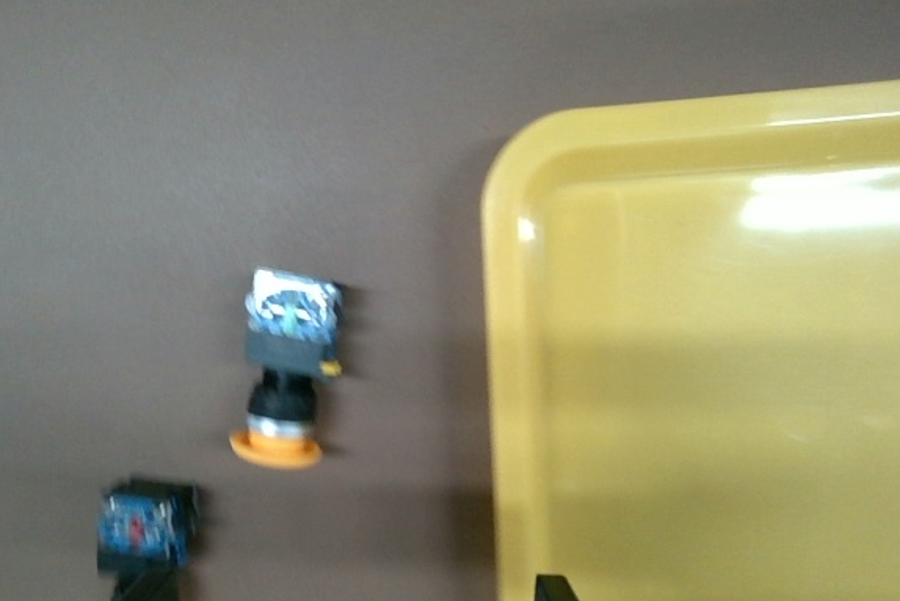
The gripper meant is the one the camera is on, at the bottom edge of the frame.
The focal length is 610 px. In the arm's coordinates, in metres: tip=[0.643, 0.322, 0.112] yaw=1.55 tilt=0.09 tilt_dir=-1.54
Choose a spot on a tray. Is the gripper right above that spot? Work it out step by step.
Tray: pixel (692, 254)
Where the gripper would land: (399, 464)
Error right in the picture ≈ 0.126 m
Error up in the picture ≈ 0.094 m
Picture right, in the arm's axes = (cos(yaw), sin(yaw)) = (cos(1.55), sin(1.55)) = (0.021, 1.000)
Picture up, in the arm's axes = (-sin(yaw), cos(yaw)) = (-1.000, 0.021)
Move = error right × picture right + error up × picture up = 0.126 × (0.021, 1.000) + 0.094 × (-1.000, 0.021) = (-0.091, 0.128) m
Target = tip + move = (0.643, 0.322) + (-0.091, 0.128) = (0.552, 0.450) m
Length of the move = √((-0.091)² + 0.128²) = 0.157 m
Lined up (within 0.02 m)? 0.157 ≥ 0.02, so no
